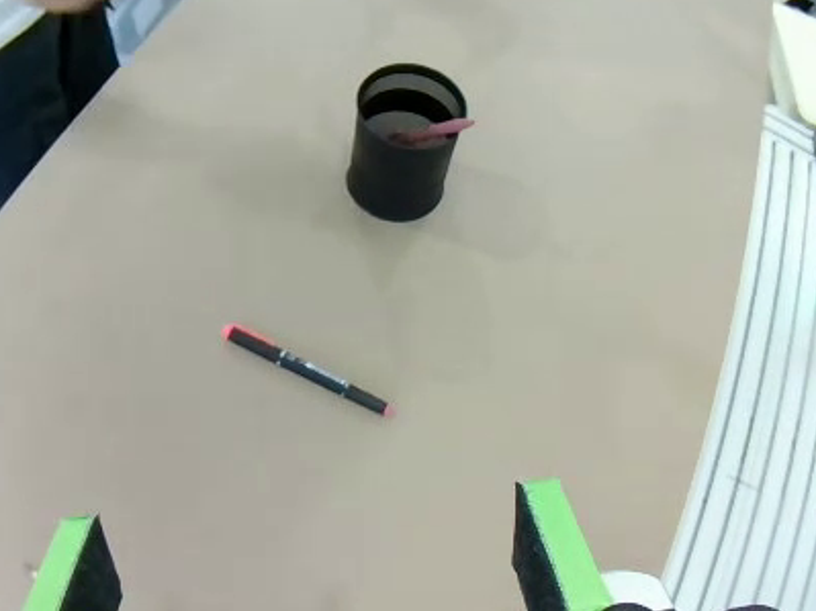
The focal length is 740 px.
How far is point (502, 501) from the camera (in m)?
0.506
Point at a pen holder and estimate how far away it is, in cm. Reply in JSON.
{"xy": [395, 178], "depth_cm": 55.2}
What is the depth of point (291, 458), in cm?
51.7
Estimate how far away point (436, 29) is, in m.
0.700
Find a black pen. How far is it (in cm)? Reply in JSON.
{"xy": [232, 332], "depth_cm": 54.8}
